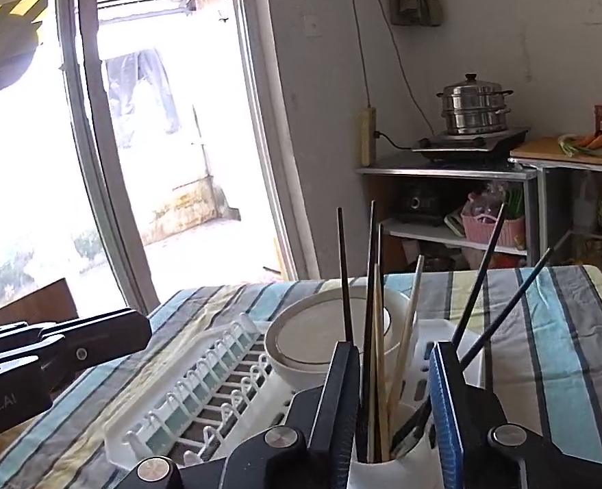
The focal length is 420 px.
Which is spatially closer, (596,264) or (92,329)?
(92,329)

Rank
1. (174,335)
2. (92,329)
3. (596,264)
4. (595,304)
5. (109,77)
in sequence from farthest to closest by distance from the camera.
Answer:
(109,77) > (596,264) > (174,335) > (595,304) > (92,329)

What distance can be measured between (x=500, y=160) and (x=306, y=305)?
1.080m

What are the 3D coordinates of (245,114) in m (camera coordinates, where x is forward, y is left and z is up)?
(1.579, 0.228, 0.497)

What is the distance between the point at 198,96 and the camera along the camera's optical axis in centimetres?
326.0

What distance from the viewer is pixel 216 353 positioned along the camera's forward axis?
0.523 m

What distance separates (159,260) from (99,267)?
1925 mm

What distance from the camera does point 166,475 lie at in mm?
71

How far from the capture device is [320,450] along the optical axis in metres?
0.079

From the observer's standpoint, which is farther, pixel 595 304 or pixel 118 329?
pixel 595 304

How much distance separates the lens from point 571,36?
1.205 m

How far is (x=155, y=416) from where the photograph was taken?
0.414m

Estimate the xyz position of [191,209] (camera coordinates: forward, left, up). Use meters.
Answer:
(3.546, 0.950, 0.292)

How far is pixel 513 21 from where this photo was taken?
136.8 centimetres

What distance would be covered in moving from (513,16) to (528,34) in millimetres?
102

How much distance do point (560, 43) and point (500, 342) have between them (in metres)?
1.415

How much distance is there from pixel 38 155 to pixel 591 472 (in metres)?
1.430

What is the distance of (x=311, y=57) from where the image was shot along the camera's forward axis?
1464mm

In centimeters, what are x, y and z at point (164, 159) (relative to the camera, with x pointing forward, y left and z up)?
(305.8, 105.5, 62.9)

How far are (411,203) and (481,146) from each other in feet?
1.535

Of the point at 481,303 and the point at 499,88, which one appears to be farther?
the point at 499,88

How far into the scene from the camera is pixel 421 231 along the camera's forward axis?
1.588 m

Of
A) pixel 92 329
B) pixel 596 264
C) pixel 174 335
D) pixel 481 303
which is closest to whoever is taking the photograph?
pixel 92 329
